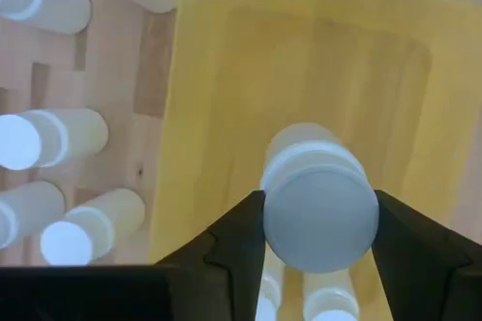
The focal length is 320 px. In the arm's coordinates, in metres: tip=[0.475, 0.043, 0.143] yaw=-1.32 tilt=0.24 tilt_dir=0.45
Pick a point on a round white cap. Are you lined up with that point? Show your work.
Round white cap: at (12, 133)
Going straight down, the gripper lands at: (318, 203)
Gap right in the picture ≈ -0.186 m
Gap up in the picture ≈ 0.018 m
Picture right, in the arm's axes = (cos(yaw), sin(yaw)) = (cos(-1.32), sin(-1.32)) = (0.248, -0.969)
Picture up, in the arm's axes = (-sin(yaw), cos(yaw)) = (0.969, 0.248)
Move = gap right × picture right + gap up × picture up = -0.186 × (0.248, -0.969) + 0.018 × (0.969, 0.248) = (-0.029, 0.185) m
Target = tip + move = (0.475, 0.043) + (-0.029, 0.185) = (0.446, 0.228) m
Distance to move = √((-0.029)² + 0.185²) = 0.187 m
Lined up (within 0.02 m)? 0.187 ≥ 0.02, so no
